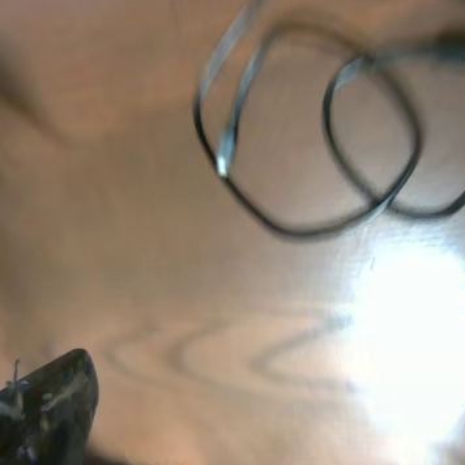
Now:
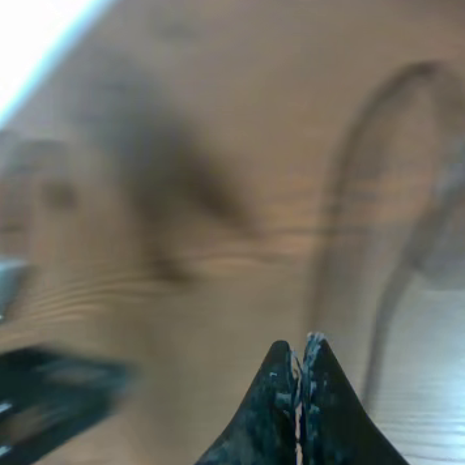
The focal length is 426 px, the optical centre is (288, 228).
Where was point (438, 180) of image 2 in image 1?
[188, 77]
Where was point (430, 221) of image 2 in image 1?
[185, 114]
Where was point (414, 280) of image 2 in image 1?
[178, 166]
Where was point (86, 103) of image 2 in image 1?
out of view
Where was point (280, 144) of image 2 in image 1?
[55, 30]
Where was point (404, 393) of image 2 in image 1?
[180, 258]
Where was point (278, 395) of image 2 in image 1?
on the gripper
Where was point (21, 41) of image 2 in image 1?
out of view
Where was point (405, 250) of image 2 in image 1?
[169, 139]
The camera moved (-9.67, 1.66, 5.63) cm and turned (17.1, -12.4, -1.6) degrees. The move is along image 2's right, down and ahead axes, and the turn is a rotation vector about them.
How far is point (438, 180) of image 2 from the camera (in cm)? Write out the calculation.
In image 1: (188, 77)
Lens distortion: small
With the camera's turn undone = (188, 77) rotated by (-17.1, 12.4, 1.6) degrees = (288, 211)
Disparity in x = 288 - 438 = -150 px
Pixels from centre = 288 - 288 = 0 px
Depth = (focal length × move right - pixels from centre × move ahead) / disparity = (426 × (-9.67) - 0 × 5.63) / (-150) = (-4119.42 - 0) / (-150) = -4119.42 / (-150) = 27.5 cm
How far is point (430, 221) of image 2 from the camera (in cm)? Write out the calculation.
In image 1: (185, 114)
Lens distortion: small
With the camera's turn undone = (185, 114) rotated by (-17.1, 12.4, 1.6) degrees = (283, 244)
Disparity in x = 283 - 430 = -147 px
Pixels from centre = 283 - 288 = -5 px
Depth = (focal length × move right - pixels from centre × move ahead) / disparity = (426 × (-9.67) - (-5) × 5.63) / (-147) = (-4119.42 - (-28.15)) / (-147) = -4091.27 / (-147) = 27.8 cm
